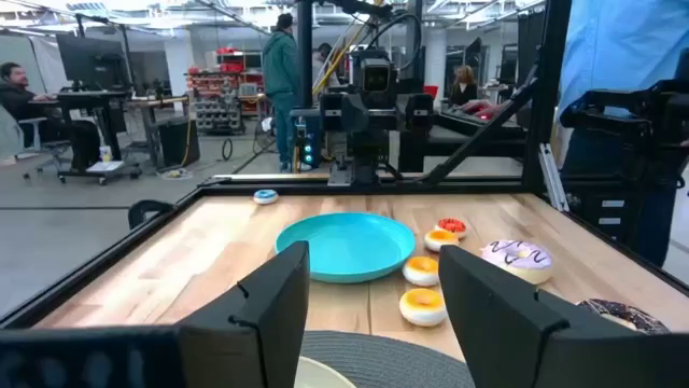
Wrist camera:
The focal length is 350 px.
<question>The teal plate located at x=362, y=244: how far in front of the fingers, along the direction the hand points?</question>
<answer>349 millimeters.</answer>
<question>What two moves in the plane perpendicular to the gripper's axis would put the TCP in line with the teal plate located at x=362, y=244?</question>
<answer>9 millimeters to the right, 177 millimeters down.</answer>
